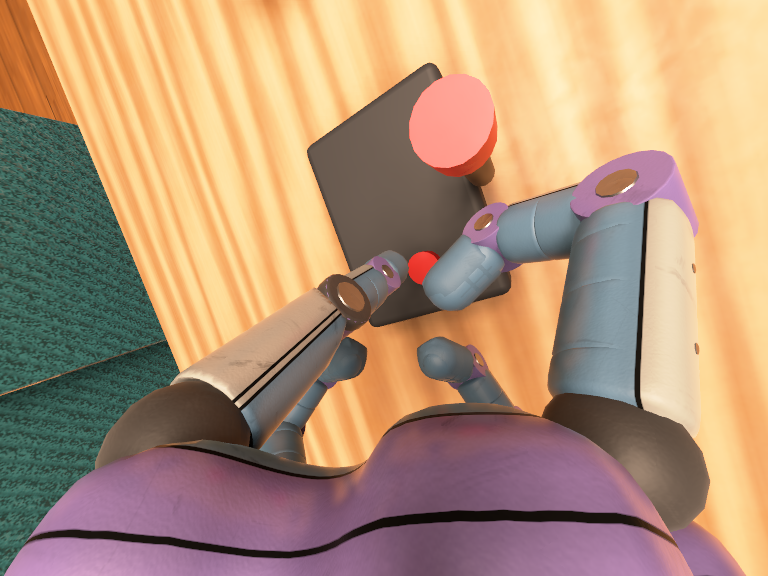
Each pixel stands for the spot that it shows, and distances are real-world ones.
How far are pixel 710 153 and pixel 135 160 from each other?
0.64 m

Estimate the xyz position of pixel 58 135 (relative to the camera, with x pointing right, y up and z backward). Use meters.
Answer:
(-0.667, 0.313, -0.575)

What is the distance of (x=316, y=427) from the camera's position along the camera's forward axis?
381 millimetres

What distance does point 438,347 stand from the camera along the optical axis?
140 millimetres

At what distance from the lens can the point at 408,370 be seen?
30.2 cm

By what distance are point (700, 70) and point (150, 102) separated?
0.57 m

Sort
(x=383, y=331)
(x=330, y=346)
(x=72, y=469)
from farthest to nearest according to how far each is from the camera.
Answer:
(x=72, y=469), (x=383, y=331), (x=330, y=346)

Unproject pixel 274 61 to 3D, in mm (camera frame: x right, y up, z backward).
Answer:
(-114, 237, -293)

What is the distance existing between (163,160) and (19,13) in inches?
119.62

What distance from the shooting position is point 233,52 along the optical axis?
0.31m

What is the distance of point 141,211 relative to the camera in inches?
17.57

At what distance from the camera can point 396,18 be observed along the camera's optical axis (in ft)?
0.78

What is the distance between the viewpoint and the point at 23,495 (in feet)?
1.54

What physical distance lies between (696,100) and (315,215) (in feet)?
1.00

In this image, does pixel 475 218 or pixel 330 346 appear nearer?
pixel 330 346

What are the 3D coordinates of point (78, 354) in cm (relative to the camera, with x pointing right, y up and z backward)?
(-55.9, -12.2, -51.3)

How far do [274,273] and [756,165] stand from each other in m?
0.41

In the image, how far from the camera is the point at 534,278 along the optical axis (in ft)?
0.77

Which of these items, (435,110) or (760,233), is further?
(760,233)

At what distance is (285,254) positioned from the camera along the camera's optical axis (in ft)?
1.12

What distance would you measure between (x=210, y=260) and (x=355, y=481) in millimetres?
442

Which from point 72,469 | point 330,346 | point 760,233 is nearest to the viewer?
point 330,346

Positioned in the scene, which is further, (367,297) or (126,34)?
(126,34)
